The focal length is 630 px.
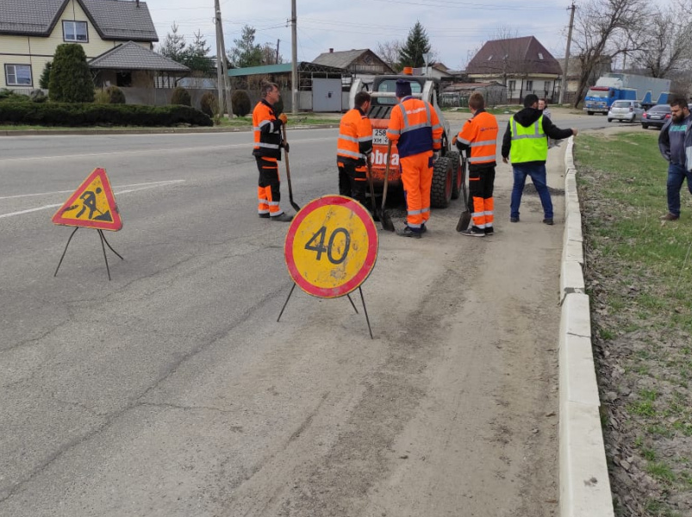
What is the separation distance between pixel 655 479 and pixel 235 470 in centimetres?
216

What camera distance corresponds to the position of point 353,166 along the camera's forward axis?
869 cm

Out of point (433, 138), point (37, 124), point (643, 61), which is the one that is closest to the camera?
point (433, 138)

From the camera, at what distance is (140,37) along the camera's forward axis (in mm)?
48909

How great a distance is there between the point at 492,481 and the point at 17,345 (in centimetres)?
348

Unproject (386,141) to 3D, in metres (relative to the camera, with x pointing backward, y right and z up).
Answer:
(-9.15, 0.59, 1.70)

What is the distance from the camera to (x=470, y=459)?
352 centimetres

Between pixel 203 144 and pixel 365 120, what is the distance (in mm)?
12179

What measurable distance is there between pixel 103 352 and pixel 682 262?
621 cm

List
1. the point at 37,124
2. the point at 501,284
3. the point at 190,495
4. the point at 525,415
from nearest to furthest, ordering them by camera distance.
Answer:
the point at 190,495 → the point at 525,415 → the point at 501,284 → the point at 37,124

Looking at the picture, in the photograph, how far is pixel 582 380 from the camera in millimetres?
3983

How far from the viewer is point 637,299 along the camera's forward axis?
19.7 ft

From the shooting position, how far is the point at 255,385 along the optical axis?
4236mm

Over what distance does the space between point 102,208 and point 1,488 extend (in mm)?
3732

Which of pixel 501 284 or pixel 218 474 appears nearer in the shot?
pixel 218 474

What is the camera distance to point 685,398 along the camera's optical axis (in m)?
4.13

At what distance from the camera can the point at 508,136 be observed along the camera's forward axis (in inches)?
365

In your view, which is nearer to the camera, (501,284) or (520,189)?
(501,284)

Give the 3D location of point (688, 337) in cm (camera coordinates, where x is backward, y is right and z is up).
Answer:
(-510, 275, -63)

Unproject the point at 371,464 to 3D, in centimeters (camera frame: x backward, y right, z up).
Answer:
(-344, 14, -111)

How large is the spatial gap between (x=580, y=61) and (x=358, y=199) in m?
66.9

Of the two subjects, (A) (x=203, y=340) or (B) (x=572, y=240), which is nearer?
(A) (x=203, y=340)

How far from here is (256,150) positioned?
8.89 meters
